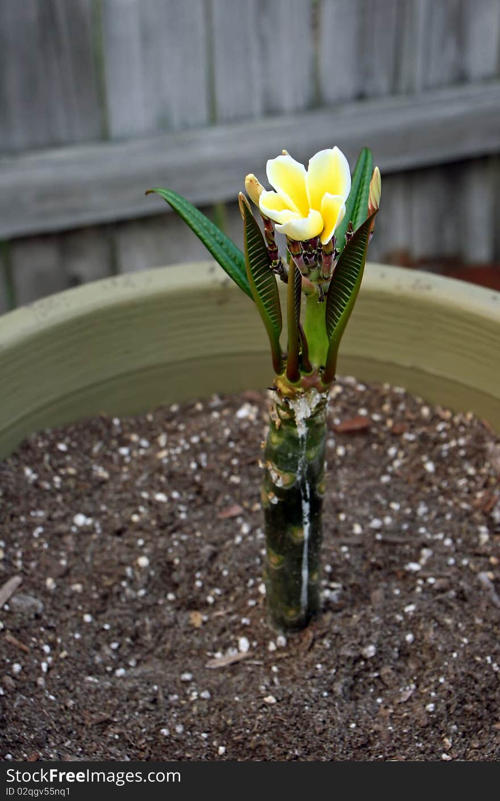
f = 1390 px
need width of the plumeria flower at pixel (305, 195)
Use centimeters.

6.0

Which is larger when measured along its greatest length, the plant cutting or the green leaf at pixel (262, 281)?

plant cutting

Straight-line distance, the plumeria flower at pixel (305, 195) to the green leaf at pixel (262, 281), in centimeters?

7.3

